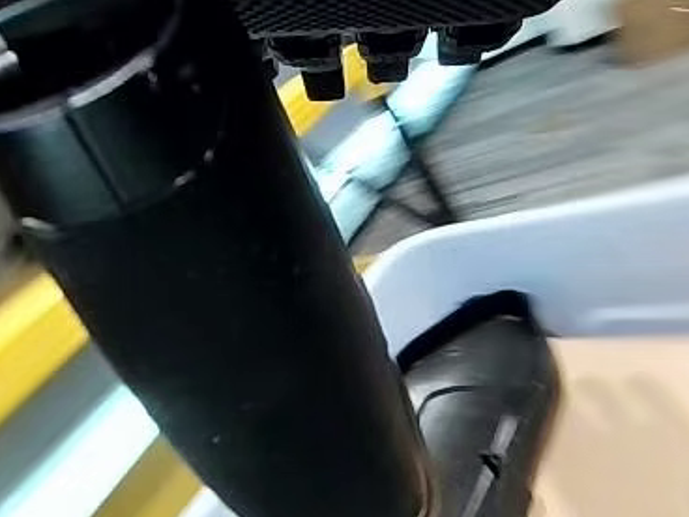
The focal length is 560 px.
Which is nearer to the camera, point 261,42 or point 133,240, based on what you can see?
point 133,240

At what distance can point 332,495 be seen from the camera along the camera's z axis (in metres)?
0.088

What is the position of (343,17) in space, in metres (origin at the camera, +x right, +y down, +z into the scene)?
(0.000, -0.032, 0.073)

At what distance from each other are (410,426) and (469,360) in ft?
1.059

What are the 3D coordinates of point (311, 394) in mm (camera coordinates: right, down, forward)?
(-5, 18, 78)

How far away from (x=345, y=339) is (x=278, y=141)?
0.101 ft

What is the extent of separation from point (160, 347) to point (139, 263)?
1.2 cm

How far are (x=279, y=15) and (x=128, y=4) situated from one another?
2.6 centimetres

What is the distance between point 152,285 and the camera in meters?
0.062

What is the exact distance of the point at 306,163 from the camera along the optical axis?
0.234 feet

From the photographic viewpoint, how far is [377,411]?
88mm

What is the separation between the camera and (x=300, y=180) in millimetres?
69

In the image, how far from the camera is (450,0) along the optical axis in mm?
69

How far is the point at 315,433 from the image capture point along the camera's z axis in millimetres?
81

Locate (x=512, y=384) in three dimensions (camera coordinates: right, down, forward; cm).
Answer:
(11.2, 8.4, 38.2)

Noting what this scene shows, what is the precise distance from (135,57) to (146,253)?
0.020 m

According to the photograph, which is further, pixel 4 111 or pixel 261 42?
pixel 261 42

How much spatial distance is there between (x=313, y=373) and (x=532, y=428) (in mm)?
318

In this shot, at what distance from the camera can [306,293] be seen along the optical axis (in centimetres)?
7.2

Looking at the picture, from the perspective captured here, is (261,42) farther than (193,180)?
Yes

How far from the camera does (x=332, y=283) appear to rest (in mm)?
77
